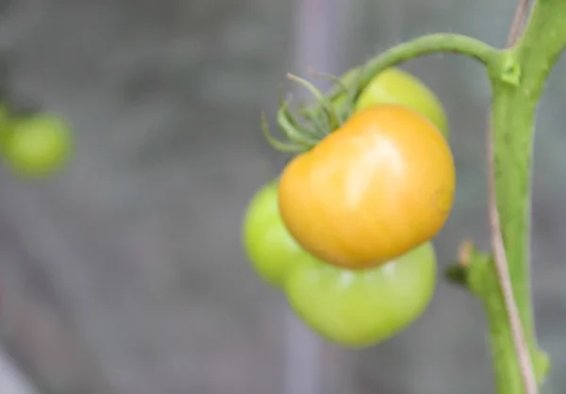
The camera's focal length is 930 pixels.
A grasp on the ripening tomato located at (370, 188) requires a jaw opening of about six centimetres.
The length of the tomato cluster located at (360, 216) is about nine centimetres.
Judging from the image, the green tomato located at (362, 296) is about six centimetres long.
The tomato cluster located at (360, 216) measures six centimetres across.
